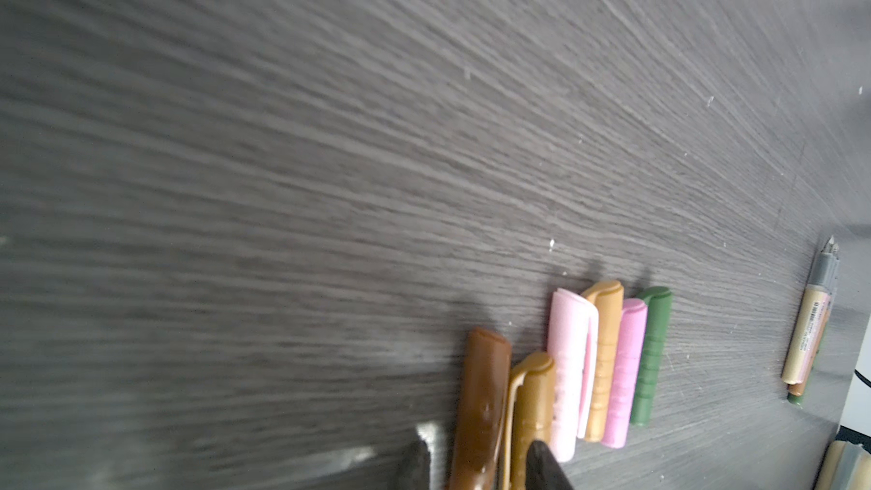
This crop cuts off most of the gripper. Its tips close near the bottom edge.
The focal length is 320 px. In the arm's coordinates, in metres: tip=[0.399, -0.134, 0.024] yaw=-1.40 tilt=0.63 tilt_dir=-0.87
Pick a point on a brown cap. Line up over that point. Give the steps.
Brown cap: pixel (480, 427)
Going straight down, the gripper lands at: (467, 457)
Gap right in the image ≈ 0.004 m
Gap up in the image ≈ 0.008 m
Image right, in the arm's axes = (cos(yaw), sin(yaw)) = (cos(-1.40), sin(-1.40)) = (0.170, -0.985)
Image up, in the arm's axes = (-sin(yaw), cos(yaw)) = (0.985, 0.170)
Move = gap right × image right + gap up × image up = 0.004 × (0.170, -0.985) + 0.008 × (0.985, 0.170) = (0.009, -0.003) m
New position = tip + move = (0.399, -0.134) + (0.009, -0.003) = (0.408, -0.137) m
Length of the move = √(0.009² + (-0.003)²) = 0.009 m
Lined up to begin with (within 0.02 m)? 0.009 < 0.02, so yes
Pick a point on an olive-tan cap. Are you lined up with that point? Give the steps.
Olive-tan cap: pixel (529, 417)
Going straight down, the gripper lands at: (467, 457)
Gap right in the image ≈ 0.023 m
Gap up in the image ≈ 0.006 m
Image right, in the arm's axes = (cos(yaw), sin(yaw)) = (cos(-1.40), sin(-1.40)) = (0.170, -0.985)
Image up, in the arm's axes = (-sin(yaw), cos(yaw)) = (0.985, 0.170)
Move = gap right × image right + gap up × image up = 0.023 × (0.170, -0.985) + 0.006 × (0.985, 0.170) = (0.010, -0.022) m
New position = tip + move = (0.399, -0.134) + (0.010, -0.022) = (0.409, -0.156) m
Length of the move = √(0.010² + (-0.022)²) = 0.024 m
Lined up (within 0.02 m)? 0.024 ≥ 0.02, so no
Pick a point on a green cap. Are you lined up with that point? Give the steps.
Green cap: pixel (650, 352)
Going straight down, the gripper lands at: (467, 457)
Gap right in the image ≈ 0.090 m
Gap up in the image ≈ 0.014 m
Image right, in the arm's axes = (cos(yaw), sin(yaw)) = (cos(-1.40), sin(-1.40)) = (0.170, -0.985)
Image up, in the arm's axes = (-sin(yaw), cos(yaw)) = (0.985, 0.170)
Move = gap right × image right + gap up × image up = 0.090 × (0.170, -0.985) + 0.014 × (0.985, 0.170) = (0.029, -0.086) m
New position = tip + move = (0.399, -0.134) + (0.029, -0.086) = (0.428, -0.220) m
Length of the move = √(0.029² + (-0.086)²) = 0.091 m
Lined up (within 0.02 m)? 0.091 ≥ 0.02, so no
